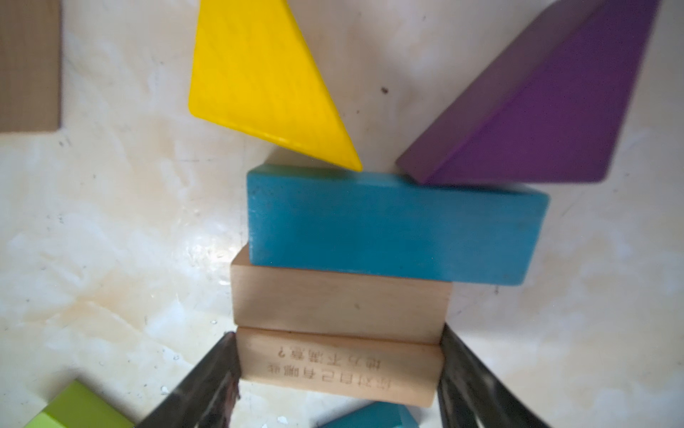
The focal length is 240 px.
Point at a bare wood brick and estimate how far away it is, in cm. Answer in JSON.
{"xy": [339, 374], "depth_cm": 8.7}
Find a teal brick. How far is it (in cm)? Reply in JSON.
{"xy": [396, 225], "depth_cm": 7.3}
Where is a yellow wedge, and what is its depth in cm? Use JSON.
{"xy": [259, 77], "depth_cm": 5.2}
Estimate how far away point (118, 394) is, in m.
0.12
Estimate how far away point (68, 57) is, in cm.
7.8
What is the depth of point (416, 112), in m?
0.08
